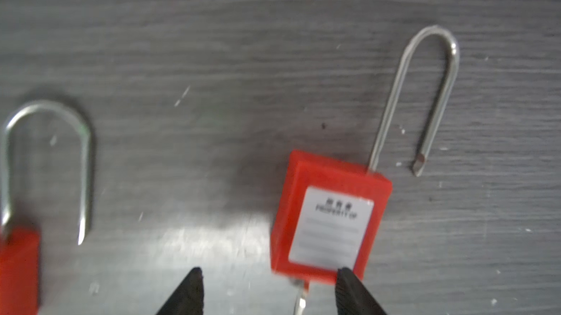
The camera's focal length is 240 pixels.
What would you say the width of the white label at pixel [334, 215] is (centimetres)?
2.8 cm
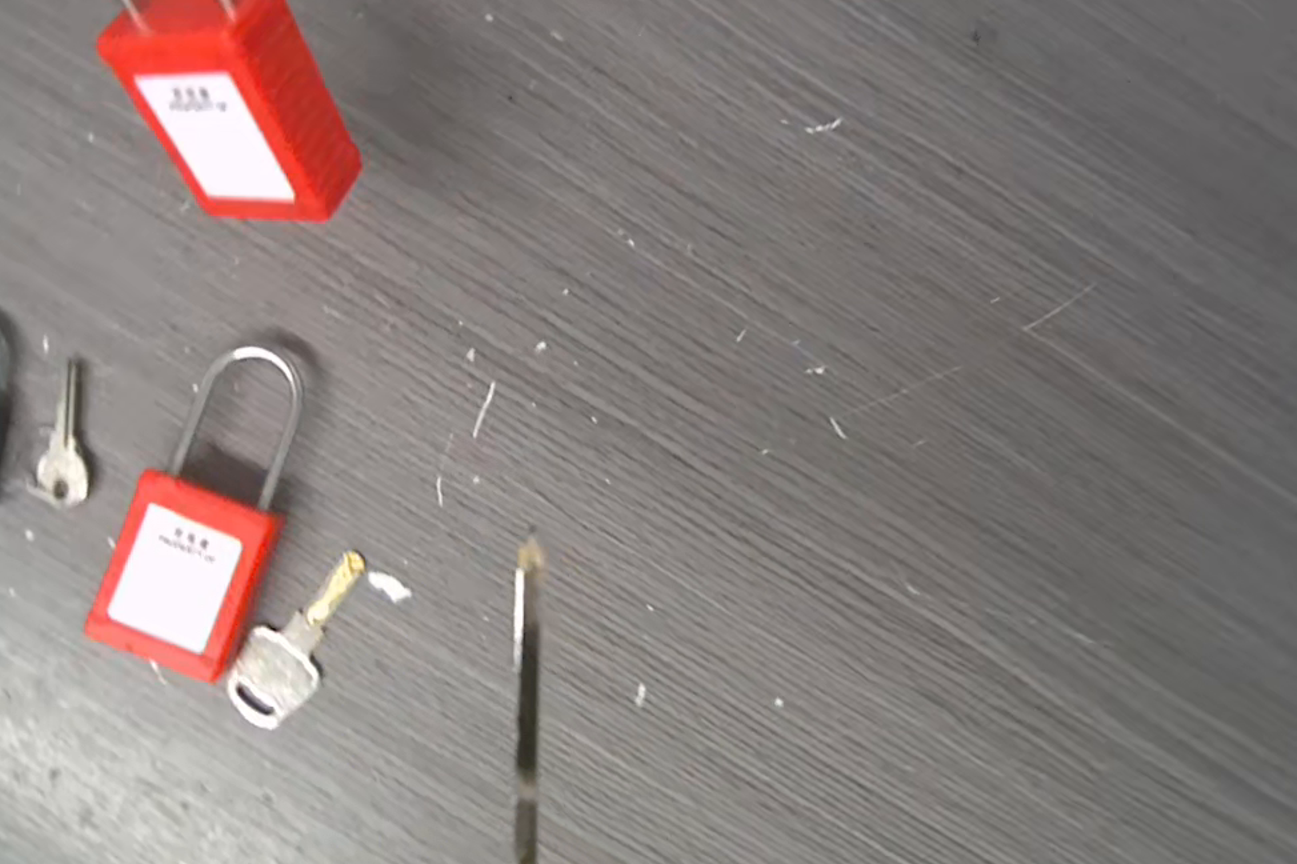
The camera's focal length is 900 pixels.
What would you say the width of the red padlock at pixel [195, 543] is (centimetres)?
4.0 cm
